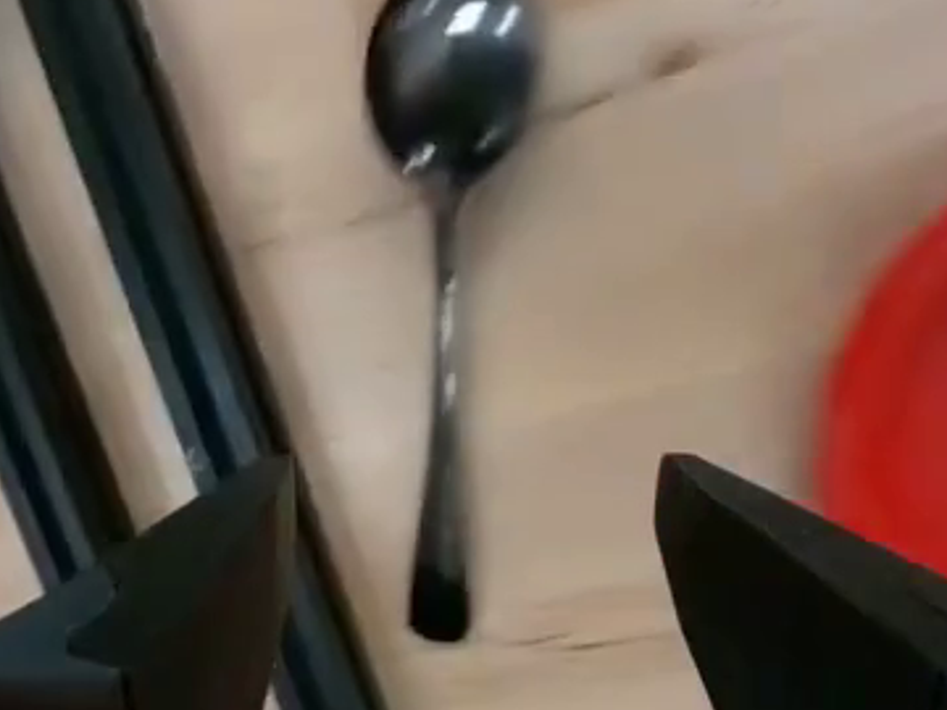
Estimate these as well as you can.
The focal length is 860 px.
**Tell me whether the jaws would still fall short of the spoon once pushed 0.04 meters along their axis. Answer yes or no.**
Yes

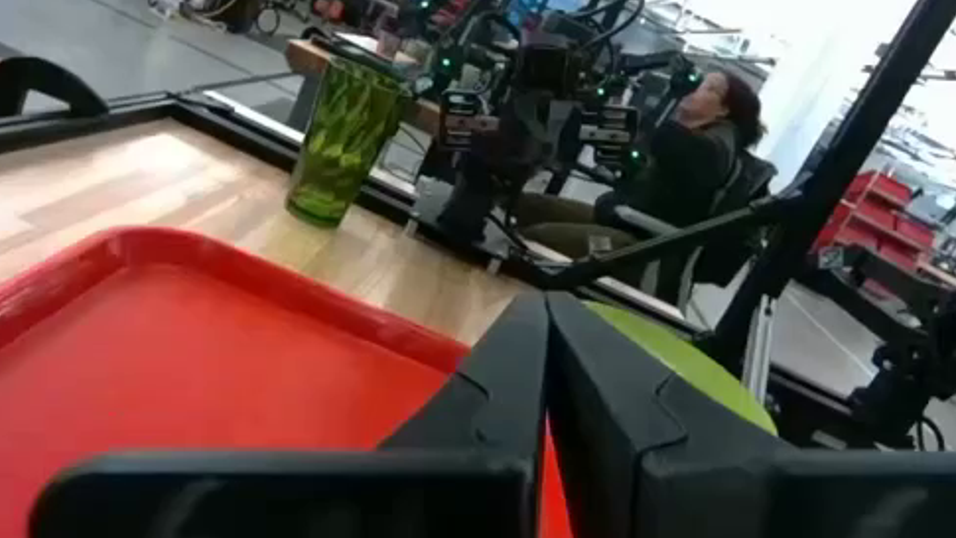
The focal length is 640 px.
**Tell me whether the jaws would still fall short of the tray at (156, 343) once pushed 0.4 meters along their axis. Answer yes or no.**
No

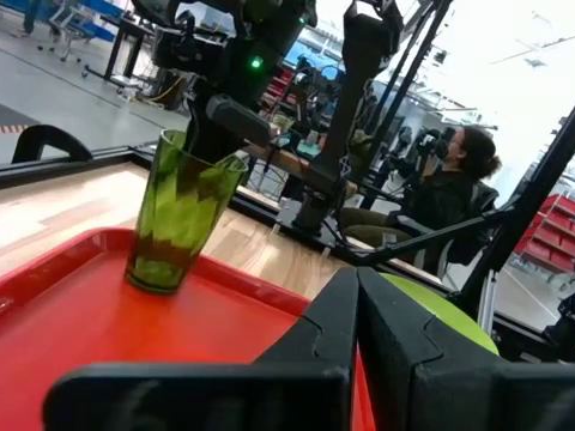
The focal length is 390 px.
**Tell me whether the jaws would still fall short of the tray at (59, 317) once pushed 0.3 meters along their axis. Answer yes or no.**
No

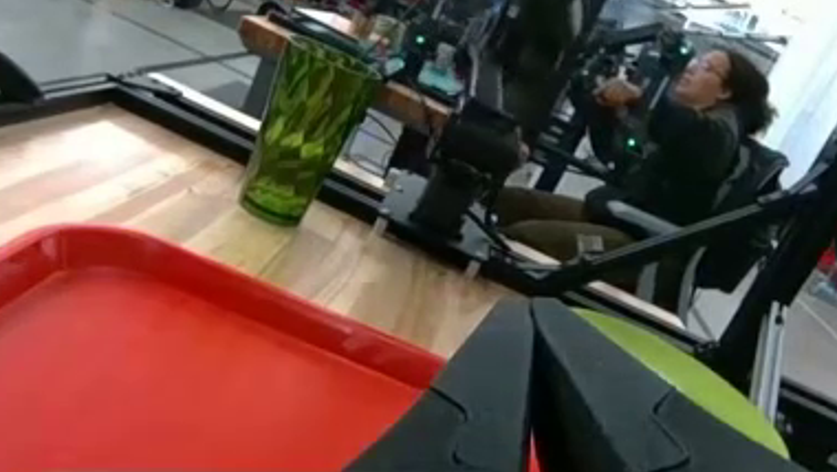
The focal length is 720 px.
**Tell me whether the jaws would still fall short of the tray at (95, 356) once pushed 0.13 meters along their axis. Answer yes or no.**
Yes

